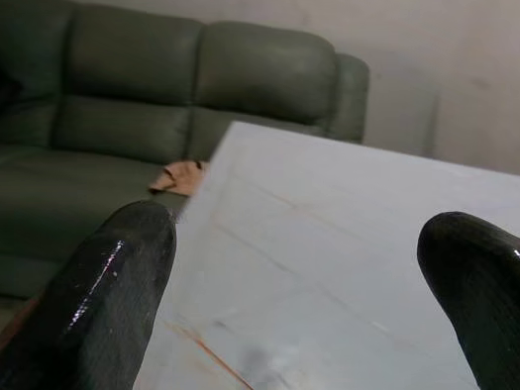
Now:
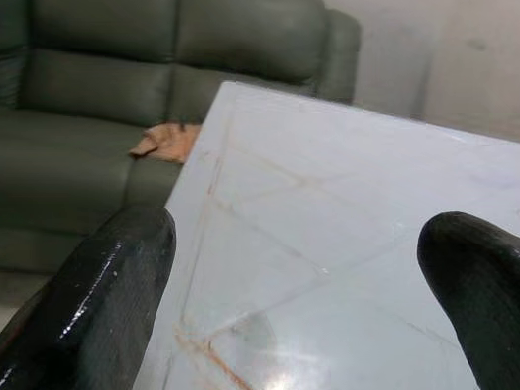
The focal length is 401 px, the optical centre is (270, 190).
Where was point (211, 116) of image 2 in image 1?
[219, 151]
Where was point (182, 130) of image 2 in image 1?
[199, 167]
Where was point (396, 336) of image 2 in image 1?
[366, 335]
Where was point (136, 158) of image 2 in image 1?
[154, 193]
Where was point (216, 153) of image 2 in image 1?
[221, 184]
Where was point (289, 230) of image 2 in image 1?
[281, 248]
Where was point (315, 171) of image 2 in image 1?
[311, 200]
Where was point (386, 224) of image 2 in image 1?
[372, 245]
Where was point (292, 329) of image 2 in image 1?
[273, 326]
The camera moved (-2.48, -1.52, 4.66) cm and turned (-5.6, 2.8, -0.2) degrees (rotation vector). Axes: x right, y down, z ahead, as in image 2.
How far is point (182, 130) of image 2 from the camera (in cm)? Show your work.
In image 1: (199, 167)
Lens distortion: small
Corrected for the turn = (199, 167) rotated by (5.6, -2.8, 0.2) degrees = (178, 127)
Shift in x = 178 − 182 = -4 px, too small to triangulate
Estimated depth ≈ 114.0 cm
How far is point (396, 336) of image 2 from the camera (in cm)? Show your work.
In image 1: (366, 335)
Lens distortion: small
Corrected for the turn = (366, 335) rotated by (5.6, -2.8, 0.2) degrees = (343, 291)
Shift in x = 343 − 396 = -53 px
Pixels from centre = 343 − 270 = 73 px
Depth = (focal length × move right − pixels from centre × move ahead) ÷ shift = (401 × (-2.48) − 73 × 4.66) ÷ (-53) = (-994.48 − 340.18) ÷ (-53) = -1334.66 ÷ (-53) = 25.2 cm
